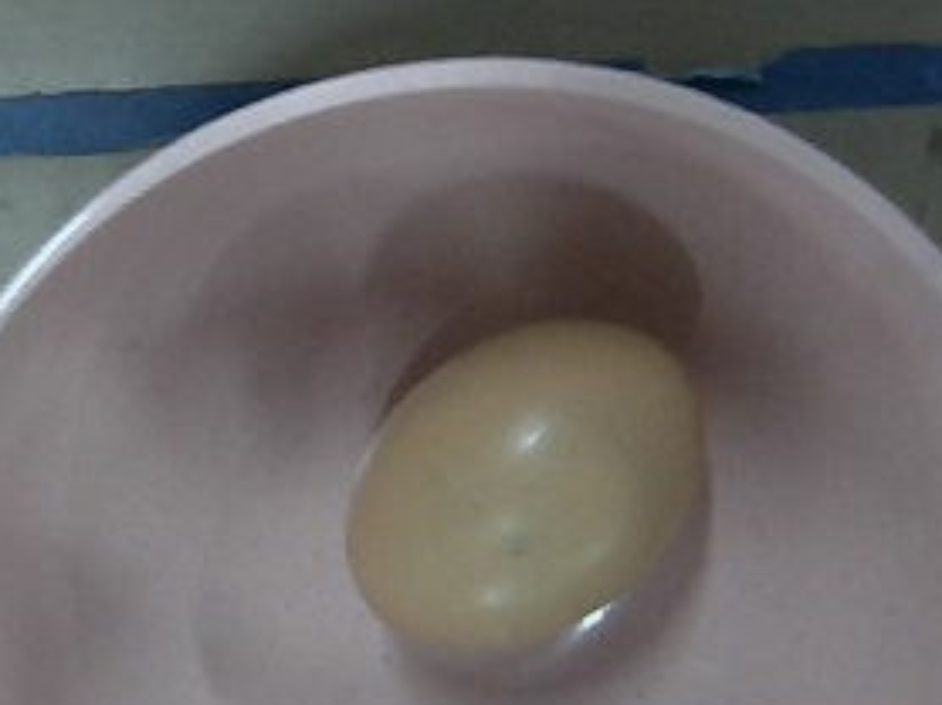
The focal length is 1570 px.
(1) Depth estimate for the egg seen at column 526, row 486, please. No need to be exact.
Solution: From the lens, the egg seen at column 526, row 486 is about 218 mm away.
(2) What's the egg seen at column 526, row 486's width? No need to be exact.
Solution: The estimated width of the egg seen at column 526, row 486 is 56 mm.
